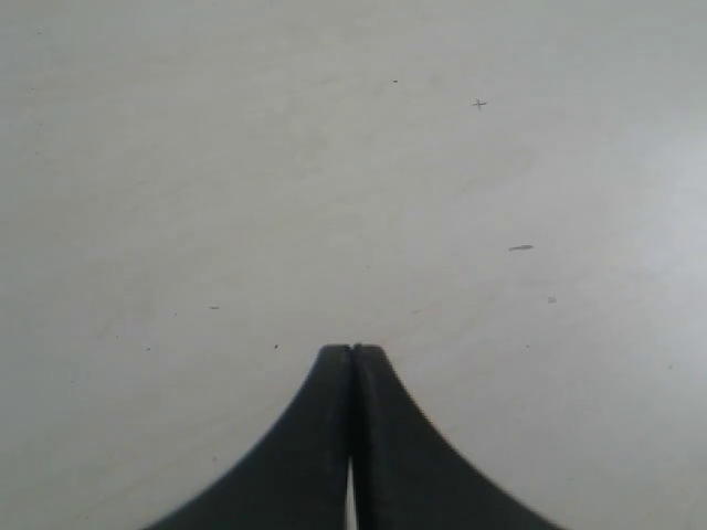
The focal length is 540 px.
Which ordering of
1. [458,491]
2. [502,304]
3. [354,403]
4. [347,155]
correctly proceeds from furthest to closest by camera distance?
1. [347,155]
2. [502,304]
3. [354,403]
4. [458,491]

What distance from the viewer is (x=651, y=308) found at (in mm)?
287

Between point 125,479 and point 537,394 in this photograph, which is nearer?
point 125,479

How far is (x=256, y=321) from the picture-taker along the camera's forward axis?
0.857ft

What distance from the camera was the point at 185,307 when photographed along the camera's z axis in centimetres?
26.1

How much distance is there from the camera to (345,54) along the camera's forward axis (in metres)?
0.362

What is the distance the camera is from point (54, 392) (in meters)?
0.236

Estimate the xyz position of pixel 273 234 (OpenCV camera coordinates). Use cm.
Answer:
(-4.1, -0.3, 28.6)

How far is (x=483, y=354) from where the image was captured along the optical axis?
0.264 metres

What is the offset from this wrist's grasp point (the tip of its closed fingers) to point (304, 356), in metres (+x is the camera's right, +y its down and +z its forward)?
(-0.024, 0.022, 0.135)

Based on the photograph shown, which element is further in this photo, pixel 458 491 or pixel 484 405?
pixel 484 405

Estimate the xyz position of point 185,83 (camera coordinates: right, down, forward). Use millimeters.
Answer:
(-102, -96, 334)

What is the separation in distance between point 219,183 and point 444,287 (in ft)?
0.441

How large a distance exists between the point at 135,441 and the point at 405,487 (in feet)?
0.645

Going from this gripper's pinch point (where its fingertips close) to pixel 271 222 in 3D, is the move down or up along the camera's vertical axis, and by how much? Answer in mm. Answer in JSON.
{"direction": "up", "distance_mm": 41}

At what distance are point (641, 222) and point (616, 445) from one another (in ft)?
0.431

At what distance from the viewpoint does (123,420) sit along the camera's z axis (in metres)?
0.233

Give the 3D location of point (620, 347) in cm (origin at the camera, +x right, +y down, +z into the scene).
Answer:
(13.4, 5.3, 27.4)

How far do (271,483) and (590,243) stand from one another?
278 mm

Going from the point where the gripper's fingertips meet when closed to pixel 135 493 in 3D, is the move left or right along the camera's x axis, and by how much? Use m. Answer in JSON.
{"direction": "left", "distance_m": 0.088}

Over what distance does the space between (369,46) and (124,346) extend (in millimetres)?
244

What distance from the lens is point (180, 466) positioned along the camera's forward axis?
0.226 metres

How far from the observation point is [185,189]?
11.62 inches

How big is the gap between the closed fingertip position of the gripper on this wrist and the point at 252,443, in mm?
134

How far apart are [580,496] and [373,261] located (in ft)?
0.460

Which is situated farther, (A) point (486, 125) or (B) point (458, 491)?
(A) point (486, 125)

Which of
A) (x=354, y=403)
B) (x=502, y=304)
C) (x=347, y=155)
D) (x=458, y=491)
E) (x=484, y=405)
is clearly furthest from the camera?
(x=347, y=155)
